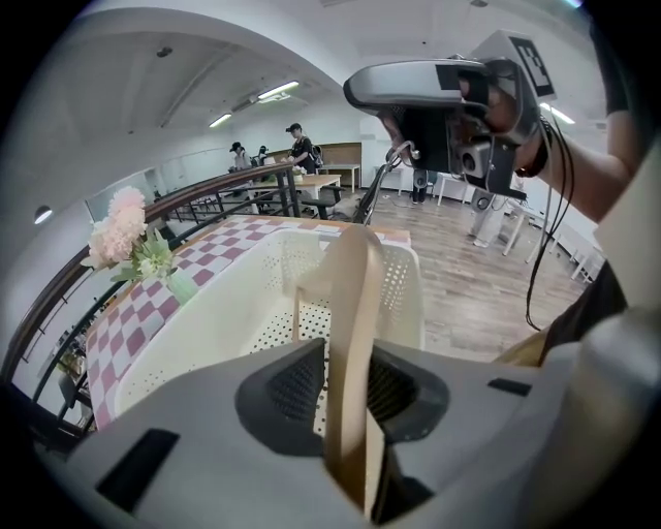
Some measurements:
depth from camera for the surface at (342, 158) about 400.0 cm
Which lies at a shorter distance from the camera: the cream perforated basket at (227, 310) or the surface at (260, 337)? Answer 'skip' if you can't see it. the cream perforated basket at (227, 310)
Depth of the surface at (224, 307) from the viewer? about 20.1 cm
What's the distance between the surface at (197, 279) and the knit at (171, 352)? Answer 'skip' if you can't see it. skip
